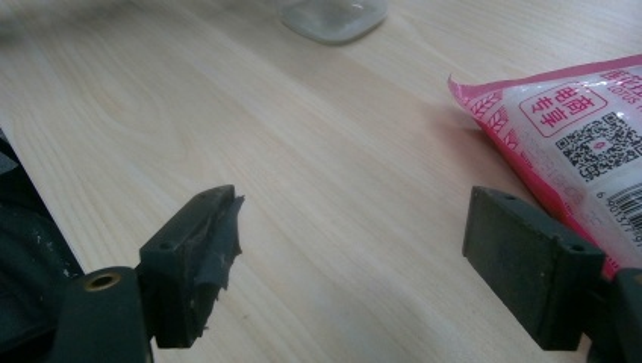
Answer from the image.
| direct distance the pink bag located at (x=582, y=136)–pixel (x=167, y=44) | 24.8 cm |
| pixel (x=294, y=59) depth | 22.0 cm |
| Euclidean pixel (x=585, y=123)–pixel (x=597, y=319) | 9.7 cm |
| depth to pixel (x=459, y=70) | 21.2 cm |
| lens-to-pixel (x=423, y=307) distance | 13.0 cm |
